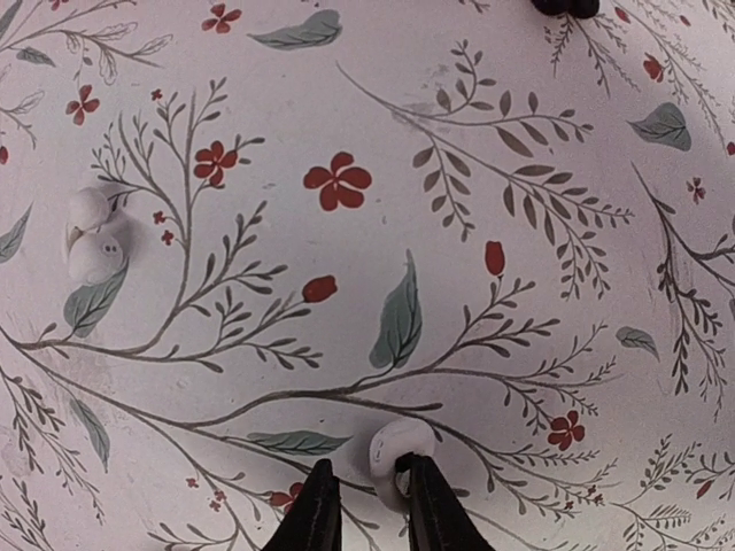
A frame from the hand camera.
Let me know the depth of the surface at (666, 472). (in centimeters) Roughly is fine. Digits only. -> 11
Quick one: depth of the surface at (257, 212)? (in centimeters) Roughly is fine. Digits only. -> 10
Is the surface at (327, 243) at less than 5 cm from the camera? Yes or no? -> No.
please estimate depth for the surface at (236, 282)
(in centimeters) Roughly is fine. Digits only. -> 10
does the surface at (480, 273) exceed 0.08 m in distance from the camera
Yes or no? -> Yes.
